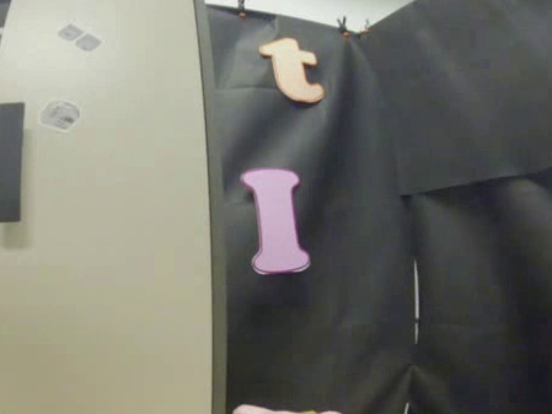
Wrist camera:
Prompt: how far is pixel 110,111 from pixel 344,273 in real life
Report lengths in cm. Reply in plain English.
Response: Measured in 3D, the distance from pixel 344,273 to pixel 110,111 is 82.5 centimetres.

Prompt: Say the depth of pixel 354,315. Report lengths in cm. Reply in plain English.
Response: Pixel 354,315 appears at a camera distance of 105.4 centimetres.

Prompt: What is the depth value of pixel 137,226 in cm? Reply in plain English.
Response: The photo places pixel 137,226 at a depth of 39.5 centimetres.

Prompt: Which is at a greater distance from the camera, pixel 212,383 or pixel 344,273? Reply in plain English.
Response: Comparing pixel 212,383 with pixel 344,273, the object at greater depth is pixel 344,273.

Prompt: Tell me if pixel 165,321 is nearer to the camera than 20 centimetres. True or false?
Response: false

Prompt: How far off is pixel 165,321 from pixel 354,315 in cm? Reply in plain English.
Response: The straight-line distance between pixel 354,315 and pixel 165,321 is 77.3 centimetres.

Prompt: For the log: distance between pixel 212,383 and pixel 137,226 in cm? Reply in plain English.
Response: distance from pixel 212,383 to pixel 137,226 is roughly 21.9 centimetres

